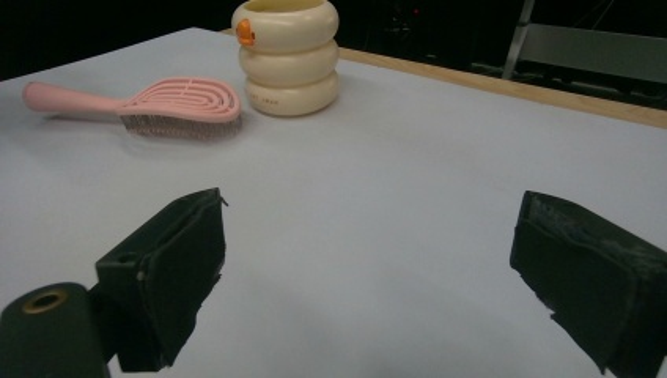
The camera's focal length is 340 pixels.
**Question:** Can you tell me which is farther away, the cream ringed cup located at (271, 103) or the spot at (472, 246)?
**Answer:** the cream ringed cup located at (271, 103)

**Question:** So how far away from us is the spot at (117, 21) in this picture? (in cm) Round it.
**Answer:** about 108 cm

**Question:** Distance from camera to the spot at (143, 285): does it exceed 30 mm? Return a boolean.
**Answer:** true

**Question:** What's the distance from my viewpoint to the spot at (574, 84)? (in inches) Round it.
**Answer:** about 70 in

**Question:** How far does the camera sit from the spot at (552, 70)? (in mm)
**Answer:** about 1772 mm

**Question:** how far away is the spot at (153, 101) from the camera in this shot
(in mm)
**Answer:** about 327 mm

